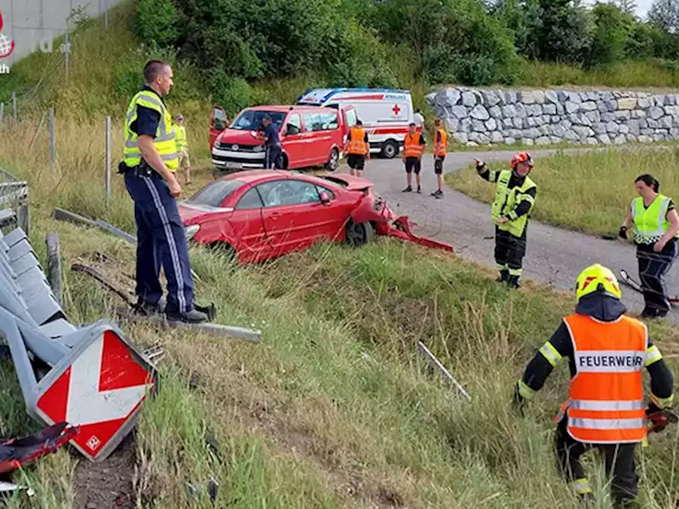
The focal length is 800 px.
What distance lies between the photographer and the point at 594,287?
14.1ft

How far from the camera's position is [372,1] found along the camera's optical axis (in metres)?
37.3

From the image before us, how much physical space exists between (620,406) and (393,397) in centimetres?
193

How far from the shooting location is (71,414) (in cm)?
322

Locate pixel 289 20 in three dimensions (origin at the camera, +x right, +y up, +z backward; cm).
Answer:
(-181, 856, -2924)

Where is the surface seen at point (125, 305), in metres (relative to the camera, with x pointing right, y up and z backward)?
(-1.45, -0.35, -5.48)

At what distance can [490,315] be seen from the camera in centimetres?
817

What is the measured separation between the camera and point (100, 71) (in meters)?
27.4

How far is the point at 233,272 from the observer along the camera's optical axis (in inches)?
335

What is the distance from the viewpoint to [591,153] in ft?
77.2

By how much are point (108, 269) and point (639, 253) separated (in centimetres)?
544

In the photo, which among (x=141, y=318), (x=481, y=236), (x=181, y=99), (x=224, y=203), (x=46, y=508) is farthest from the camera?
(x=181, y=99)

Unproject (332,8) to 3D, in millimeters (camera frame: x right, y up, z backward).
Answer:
(-260, 9692, -31413)

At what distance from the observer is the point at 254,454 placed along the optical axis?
3206 millimetres

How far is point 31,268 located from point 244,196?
5.63 meters

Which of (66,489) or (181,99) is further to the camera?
(181,99)

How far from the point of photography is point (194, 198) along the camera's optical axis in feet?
34.2

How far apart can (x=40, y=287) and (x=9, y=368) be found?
1.74 feet

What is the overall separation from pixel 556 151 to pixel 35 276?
2438 centimetres

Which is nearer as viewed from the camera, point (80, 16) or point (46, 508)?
point (46, 508)

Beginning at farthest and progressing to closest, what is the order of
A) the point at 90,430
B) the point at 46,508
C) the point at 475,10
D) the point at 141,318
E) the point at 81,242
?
1. the point at 475,10
2. the point at 81,242
3. the point at 141,318
4. the point at 90,430
5. the point at 46,508

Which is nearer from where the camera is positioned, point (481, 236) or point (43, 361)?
point (43, 361)

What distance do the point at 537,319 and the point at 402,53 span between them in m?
27.0
